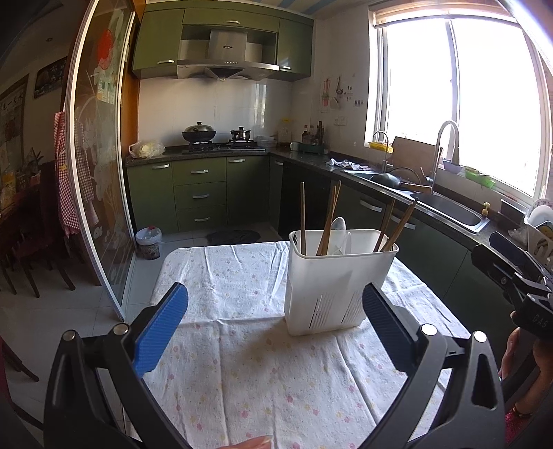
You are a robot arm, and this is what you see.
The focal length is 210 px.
> What's the distance from my viewpoint to the white plastic utensil holder seen at (328, 287)?
about 0.26 meters
> Depth to point (293, 168), please.
about 1.50 meters
> Distance from camera to the small bin seen at (149, 242): does it exceed 3 meters?
no
> Which is further into the scene, point (153, 112) or the floral cloth seen at (242, 363)?
point (153, 112)
> Which has the lower depth value, point (121, 179) or point (454, 200)?
point (454, 200)
